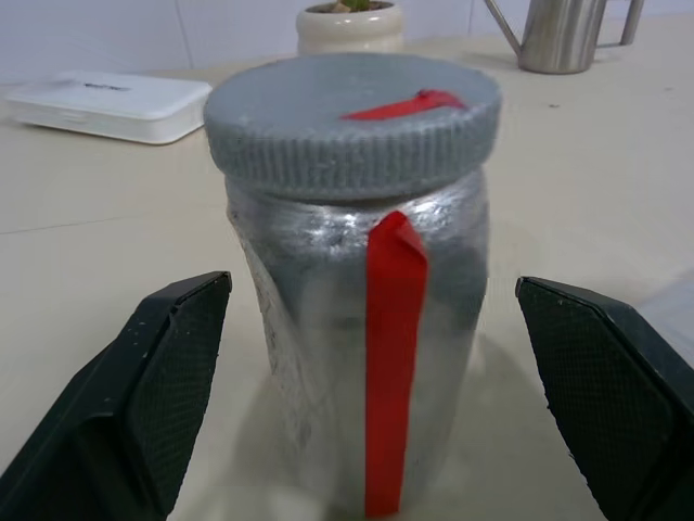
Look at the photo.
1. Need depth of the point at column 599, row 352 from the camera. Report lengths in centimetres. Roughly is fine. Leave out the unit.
7
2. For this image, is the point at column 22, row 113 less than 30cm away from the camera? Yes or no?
no
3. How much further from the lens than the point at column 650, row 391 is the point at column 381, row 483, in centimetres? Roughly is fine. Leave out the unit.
3
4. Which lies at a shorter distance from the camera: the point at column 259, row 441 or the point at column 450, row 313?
point at column 450, row 313
